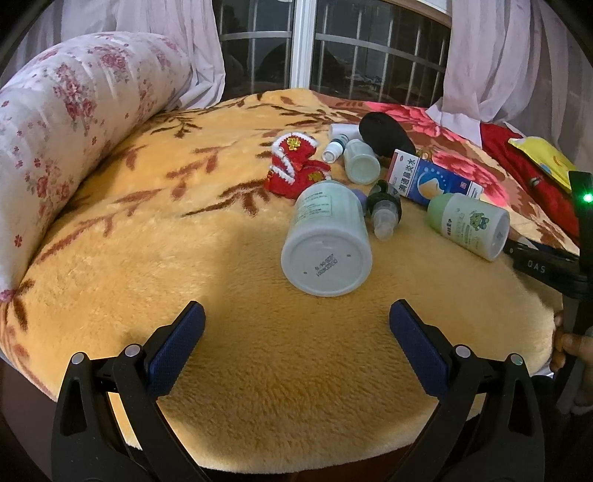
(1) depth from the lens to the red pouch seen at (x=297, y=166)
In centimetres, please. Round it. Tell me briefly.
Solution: I'd estimate 21 cm.
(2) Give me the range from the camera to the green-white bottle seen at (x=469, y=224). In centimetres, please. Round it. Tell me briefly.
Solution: About 15 cm.
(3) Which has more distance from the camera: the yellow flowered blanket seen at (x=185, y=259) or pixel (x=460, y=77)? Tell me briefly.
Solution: Pixel (x=460, y=77) is more distant.
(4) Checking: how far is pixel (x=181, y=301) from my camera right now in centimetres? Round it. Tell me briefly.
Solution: 11 cm, roughly.
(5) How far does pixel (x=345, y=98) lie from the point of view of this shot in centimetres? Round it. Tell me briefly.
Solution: Approximately 66 cm.
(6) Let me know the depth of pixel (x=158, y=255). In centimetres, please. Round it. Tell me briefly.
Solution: About 13 cm from the camera.
